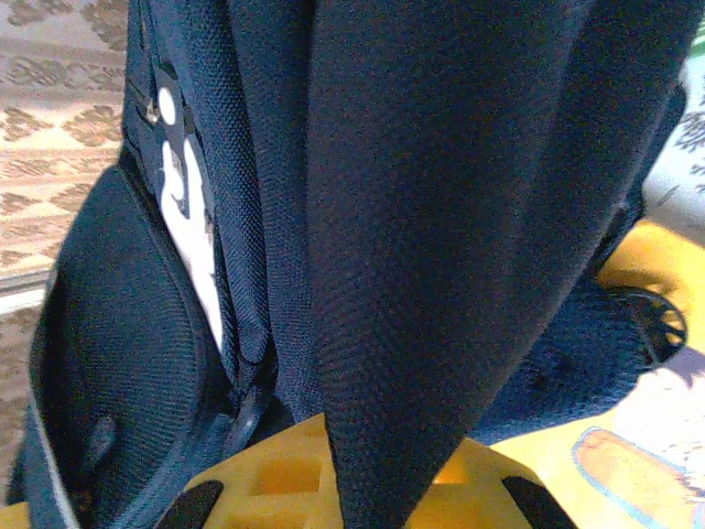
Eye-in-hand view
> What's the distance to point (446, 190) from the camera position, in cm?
Around 6.3 centimeters.
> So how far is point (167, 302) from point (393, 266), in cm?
Around 17.6 centimeters.
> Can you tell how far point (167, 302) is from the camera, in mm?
Around 209 millimeters.
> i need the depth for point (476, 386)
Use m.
Around 0.068 meters.
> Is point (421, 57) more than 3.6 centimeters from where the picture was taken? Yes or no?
Yes.
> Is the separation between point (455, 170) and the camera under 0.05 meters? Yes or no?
No.
